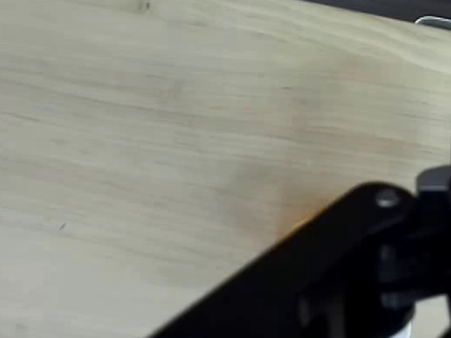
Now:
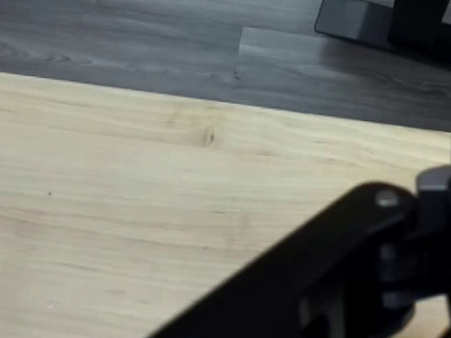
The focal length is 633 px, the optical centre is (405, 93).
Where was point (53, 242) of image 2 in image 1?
[0, 93]
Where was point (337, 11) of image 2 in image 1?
out of view
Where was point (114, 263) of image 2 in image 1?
[56, 115]
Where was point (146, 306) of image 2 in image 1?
[86, 155]
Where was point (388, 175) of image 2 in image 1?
[314, 52]
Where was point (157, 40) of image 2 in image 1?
out of view
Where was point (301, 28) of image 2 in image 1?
out of view
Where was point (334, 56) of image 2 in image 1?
out of view
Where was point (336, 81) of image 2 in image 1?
out of view
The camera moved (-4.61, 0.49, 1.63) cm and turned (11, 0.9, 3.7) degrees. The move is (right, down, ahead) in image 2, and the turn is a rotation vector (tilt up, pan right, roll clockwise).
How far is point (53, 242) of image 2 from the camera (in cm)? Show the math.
Match in image 1: (0, 93)
Lens distortion: small
Corrected for the turn = (0, 93) rotated by (-11, -0.9, -3.7) degrees = (-19, 244)
Shift in x = -19 - 53 = -72 px
Pixels from centre = -19 - 405 = -424 px
Depth = (focal length * move right - pixels from centre * move ahead) / shift = (633 * (-4.61) - (-424) * 1.63) / (-72) = (-2918.13 - (-691.12)) / (-72) = -2227.01 / (-72) = 30.9 cm
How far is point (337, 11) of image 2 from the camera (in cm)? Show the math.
Match in image 1: out of view, so can't triangulate
Depth ~ 123.1 cm
